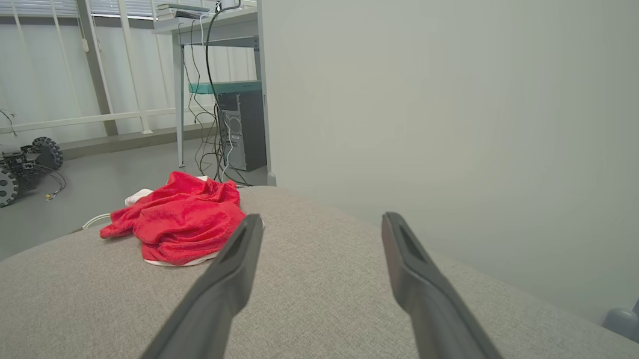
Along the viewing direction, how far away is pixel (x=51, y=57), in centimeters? Somewhere near 180.3 cm.
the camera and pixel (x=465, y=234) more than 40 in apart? nope
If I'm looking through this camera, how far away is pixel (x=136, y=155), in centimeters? The camera is 205.9 cm from pixel (x=136, y=155).
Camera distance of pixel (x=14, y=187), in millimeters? I'd say 1408 mm.
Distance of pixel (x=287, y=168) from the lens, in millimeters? Looks like 942 mm.
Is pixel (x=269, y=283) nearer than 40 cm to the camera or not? yep
